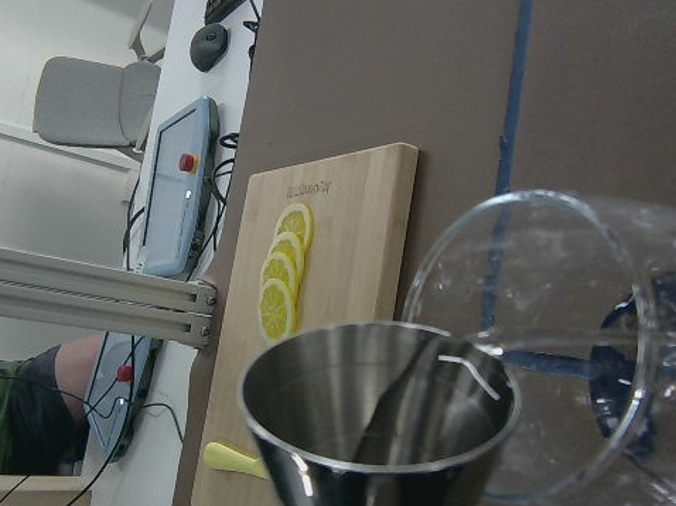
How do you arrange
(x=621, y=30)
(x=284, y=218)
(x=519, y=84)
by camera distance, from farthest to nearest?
(x=284, y=218) > (x=519, y=84) > (x=621, y=30)

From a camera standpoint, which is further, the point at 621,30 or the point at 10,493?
the point at 10,493

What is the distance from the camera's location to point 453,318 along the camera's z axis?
0.17 metres

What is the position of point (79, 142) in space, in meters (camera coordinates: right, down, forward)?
(-0.756, -0.326, 1.906)

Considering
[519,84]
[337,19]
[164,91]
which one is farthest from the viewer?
[164,91]

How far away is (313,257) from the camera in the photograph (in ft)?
1.76

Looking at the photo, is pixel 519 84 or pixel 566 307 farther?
pixel 519 84

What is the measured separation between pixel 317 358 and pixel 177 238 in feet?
2.91

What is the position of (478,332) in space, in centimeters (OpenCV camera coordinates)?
(3.7, 2.1, 17.5)

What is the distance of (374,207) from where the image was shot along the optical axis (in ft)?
1.59

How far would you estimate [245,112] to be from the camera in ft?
2.44

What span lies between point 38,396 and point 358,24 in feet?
3.95

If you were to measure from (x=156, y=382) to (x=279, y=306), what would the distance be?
1.974ft

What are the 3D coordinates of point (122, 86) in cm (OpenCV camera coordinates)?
(-70.0, -54.0, 211.4)

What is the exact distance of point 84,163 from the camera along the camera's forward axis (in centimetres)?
251.6

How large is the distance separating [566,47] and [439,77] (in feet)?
0.35

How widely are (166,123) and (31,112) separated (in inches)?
58.79

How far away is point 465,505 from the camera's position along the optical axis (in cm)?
15.1

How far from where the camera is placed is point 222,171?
3.285ft

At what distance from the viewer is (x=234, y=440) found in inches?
22.76

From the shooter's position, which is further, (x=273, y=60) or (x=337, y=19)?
(x=273, y=60)

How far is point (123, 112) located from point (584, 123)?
1.91 meters

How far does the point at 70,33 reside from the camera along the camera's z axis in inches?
98.47
